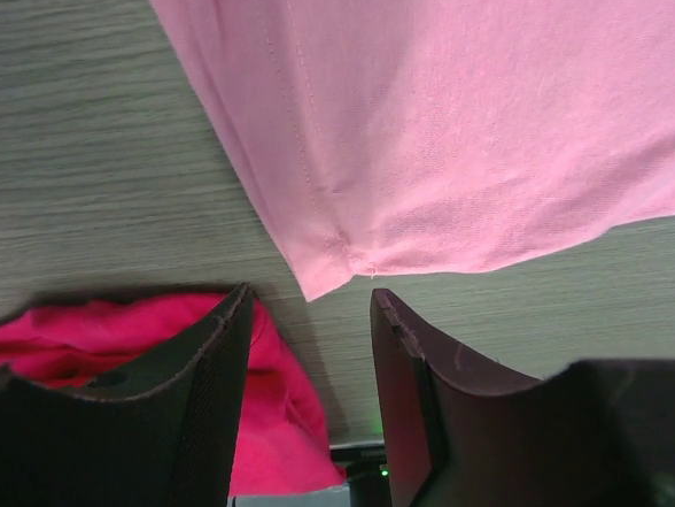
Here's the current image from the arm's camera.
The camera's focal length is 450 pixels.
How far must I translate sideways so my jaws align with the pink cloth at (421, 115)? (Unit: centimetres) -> right 3.0cm
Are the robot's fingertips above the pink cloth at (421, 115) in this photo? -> no
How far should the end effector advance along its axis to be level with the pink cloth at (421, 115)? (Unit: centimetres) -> ~2.3cm
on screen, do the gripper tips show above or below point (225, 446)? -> above
